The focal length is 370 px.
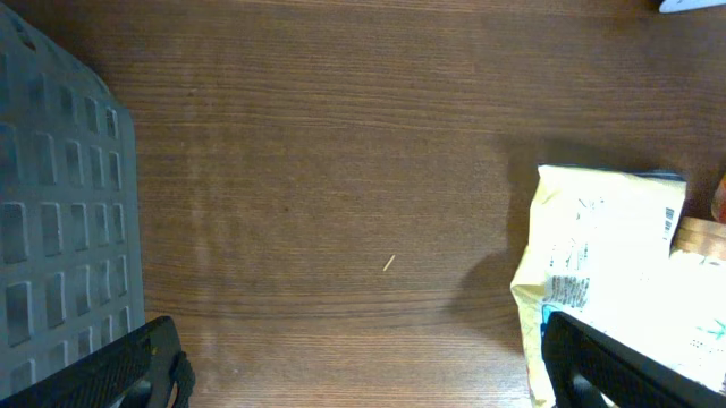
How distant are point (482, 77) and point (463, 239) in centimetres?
14.3

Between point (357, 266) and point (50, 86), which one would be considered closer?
point (50, 86)

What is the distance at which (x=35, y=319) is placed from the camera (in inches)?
6.79

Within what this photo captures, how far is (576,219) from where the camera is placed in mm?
285

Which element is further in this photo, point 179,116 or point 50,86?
point 179,116

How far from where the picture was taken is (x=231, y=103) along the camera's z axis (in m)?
0.31

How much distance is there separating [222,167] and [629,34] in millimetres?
378

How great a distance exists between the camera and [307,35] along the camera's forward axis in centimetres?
31.7

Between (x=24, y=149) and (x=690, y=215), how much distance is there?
0.48m

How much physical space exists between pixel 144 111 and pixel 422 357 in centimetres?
31.8

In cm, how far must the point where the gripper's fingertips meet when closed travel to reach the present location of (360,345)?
23.7

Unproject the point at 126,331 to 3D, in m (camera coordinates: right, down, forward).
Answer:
(-0.174, 0.093, 0.268)

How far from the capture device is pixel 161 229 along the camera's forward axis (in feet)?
1.02

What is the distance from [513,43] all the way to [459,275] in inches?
8.26

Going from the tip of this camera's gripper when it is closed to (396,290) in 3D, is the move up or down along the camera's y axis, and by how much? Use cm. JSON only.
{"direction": "down", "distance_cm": 4.0}

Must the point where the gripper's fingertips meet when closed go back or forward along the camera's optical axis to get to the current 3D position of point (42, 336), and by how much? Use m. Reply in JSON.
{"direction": "forward", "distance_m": 0.081}

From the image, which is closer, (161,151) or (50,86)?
(50,86)

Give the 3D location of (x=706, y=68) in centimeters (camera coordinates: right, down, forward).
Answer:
(30.8, -12.3, 32.9)

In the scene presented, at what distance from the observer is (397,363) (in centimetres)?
31.7

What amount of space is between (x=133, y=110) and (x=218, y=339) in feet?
0.68

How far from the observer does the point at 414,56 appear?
1.049 ft

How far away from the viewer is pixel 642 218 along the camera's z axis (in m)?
0.28

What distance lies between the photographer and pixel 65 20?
12.14 inches

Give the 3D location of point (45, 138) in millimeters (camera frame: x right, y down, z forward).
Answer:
(-165, -34, 189)

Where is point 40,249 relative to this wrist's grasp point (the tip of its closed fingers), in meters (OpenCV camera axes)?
(-0.158, -0.012, 0.083)
